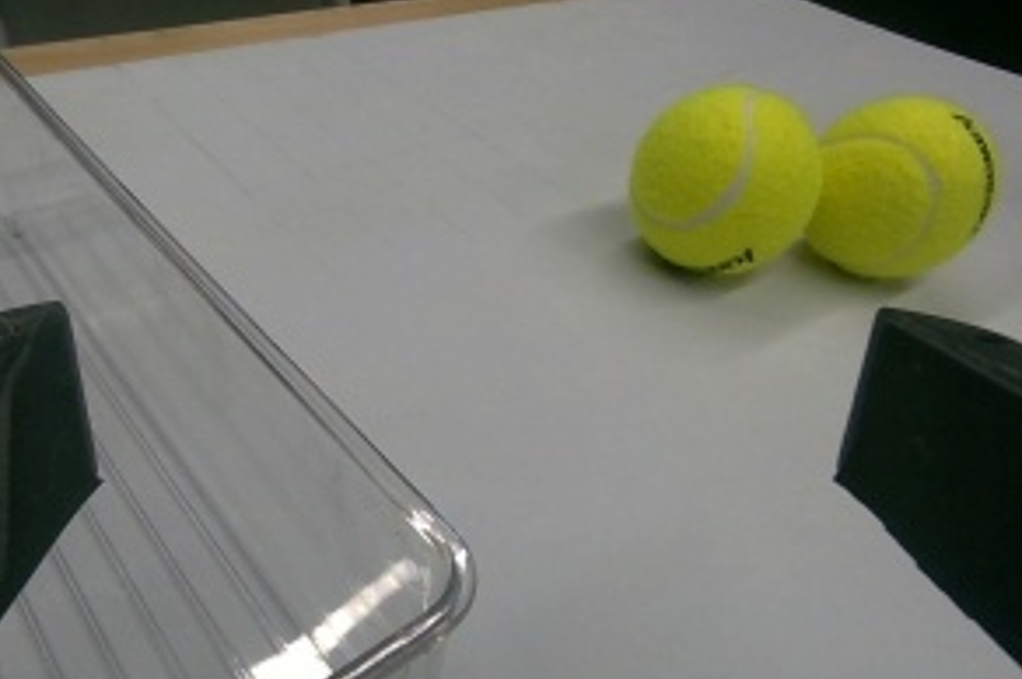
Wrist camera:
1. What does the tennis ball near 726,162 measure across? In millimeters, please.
64 millimeters
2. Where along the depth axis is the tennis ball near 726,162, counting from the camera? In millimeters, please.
250 millimeters
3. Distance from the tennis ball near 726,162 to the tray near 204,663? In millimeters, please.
215 millimeters
